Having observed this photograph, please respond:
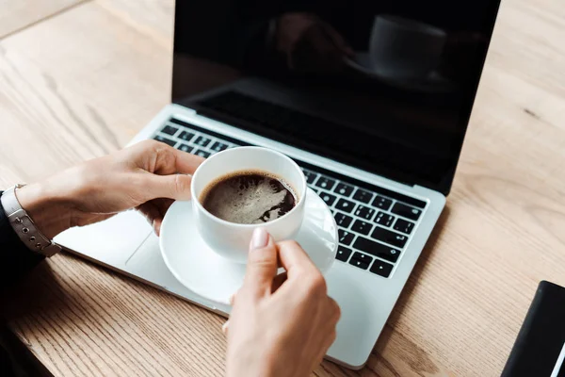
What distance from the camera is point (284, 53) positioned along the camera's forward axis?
83cm

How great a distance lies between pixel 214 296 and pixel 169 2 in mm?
755

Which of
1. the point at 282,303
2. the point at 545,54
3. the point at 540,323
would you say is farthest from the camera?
the point at 545,54

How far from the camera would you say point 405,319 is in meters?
0.71

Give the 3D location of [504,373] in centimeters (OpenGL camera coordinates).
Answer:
(24, -20, -63)

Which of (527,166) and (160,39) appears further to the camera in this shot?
(160,39)

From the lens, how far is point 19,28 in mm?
1096

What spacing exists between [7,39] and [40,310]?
1.97ft

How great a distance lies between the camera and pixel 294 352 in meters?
0.55

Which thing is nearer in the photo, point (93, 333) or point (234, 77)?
point (93, 333)

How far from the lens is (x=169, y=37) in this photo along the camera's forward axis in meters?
1.11

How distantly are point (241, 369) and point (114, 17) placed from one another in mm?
822

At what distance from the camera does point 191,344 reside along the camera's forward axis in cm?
67

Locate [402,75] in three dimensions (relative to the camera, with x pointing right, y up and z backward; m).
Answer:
(0.15, 0.14, -0.77)

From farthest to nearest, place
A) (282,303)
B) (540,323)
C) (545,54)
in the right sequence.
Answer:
(545,54), (540,323), (282,303)

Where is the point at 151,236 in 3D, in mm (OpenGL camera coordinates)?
(-168, -61, -764)

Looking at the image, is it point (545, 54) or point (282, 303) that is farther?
point (545, 54)

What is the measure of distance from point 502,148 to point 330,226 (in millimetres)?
385

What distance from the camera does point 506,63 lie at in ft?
3.45

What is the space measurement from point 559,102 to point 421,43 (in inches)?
15.0

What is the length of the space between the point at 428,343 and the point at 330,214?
0.18m

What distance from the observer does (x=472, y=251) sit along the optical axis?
30.8 inches

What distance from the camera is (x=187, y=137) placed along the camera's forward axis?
34.9 inches
